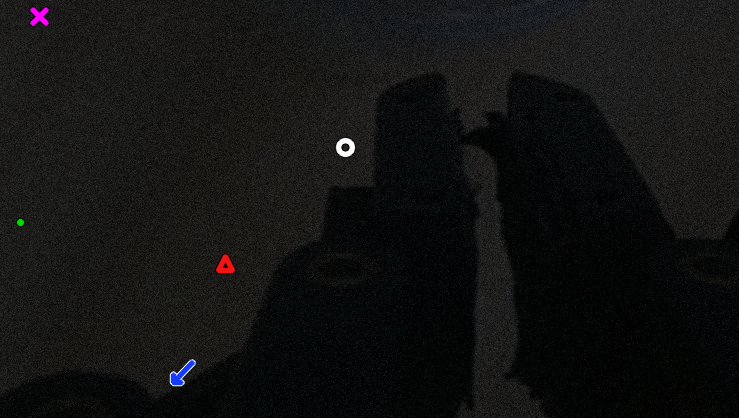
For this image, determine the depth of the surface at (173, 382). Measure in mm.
~214 mm.
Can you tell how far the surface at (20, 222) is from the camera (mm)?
~208 mm.
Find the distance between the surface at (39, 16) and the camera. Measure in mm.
~205 mm.
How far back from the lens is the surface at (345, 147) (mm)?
~215 mm.
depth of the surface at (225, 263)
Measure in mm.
~214 mm.
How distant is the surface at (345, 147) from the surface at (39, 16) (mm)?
~83 mm.
